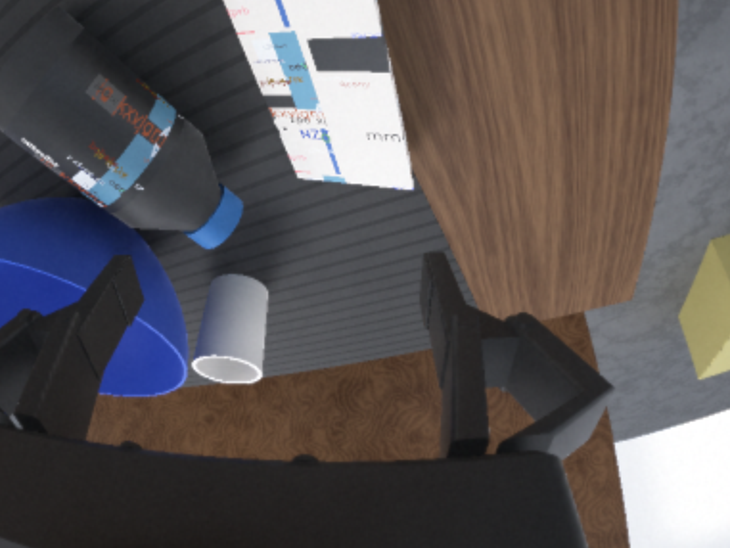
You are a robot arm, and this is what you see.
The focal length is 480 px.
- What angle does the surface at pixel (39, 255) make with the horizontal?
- around 84 degrees
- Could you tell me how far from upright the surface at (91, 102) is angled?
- around 33 degrees
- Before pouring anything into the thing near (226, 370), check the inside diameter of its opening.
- around 0.041 m
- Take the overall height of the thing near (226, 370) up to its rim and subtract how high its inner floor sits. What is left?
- around 0.055 m
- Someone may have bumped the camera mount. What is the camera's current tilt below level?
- around 34 degrees
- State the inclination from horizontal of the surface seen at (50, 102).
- around 36 degrees
